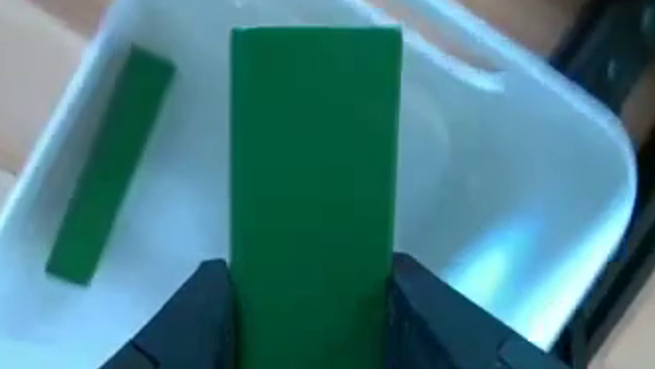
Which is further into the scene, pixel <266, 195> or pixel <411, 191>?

pixel <411, 191>

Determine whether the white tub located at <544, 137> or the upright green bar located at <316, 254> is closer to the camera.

the upright green bar

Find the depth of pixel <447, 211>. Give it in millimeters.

~239 millimeters

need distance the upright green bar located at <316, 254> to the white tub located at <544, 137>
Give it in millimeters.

~117 millimeters

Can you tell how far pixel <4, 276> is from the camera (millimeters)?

~208 millimeters

